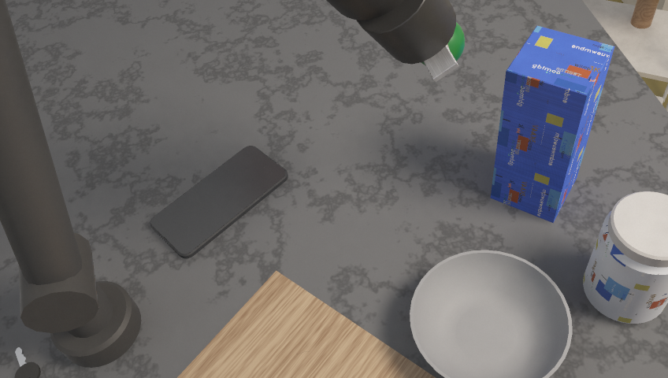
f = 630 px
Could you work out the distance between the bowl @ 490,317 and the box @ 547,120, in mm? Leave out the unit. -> 197
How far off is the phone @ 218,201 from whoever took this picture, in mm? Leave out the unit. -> 739
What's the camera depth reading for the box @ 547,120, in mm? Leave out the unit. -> 574
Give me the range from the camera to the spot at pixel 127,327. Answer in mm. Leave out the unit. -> 626
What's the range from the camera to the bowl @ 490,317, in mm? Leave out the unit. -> 613
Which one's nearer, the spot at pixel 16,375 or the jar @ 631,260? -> jar @ 631,260
